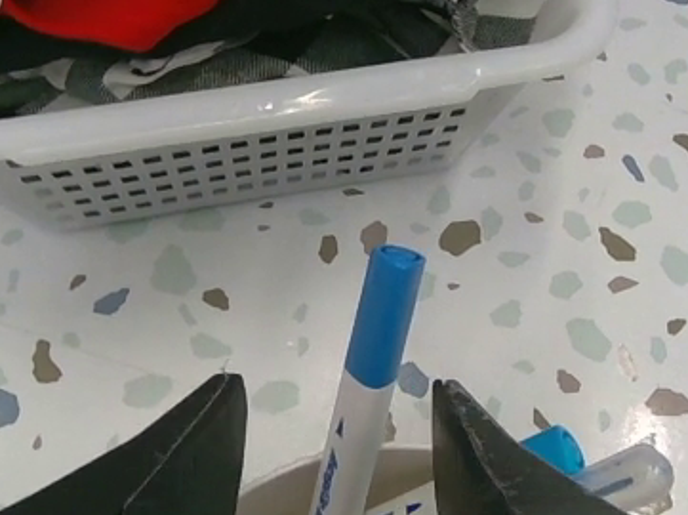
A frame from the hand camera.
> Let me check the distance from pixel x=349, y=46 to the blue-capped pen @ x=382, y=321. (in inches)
4.9
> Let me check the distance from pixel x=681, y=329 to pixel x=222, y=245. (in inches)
7.9
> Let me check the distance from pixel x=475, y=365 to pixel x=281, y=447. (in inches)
3.3
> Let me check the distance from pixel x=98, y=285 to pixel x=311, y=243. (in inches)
3.6
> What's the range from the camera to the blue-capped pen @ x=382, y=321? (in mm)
162
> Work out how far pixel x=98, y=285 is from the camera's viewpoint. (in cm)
31.3
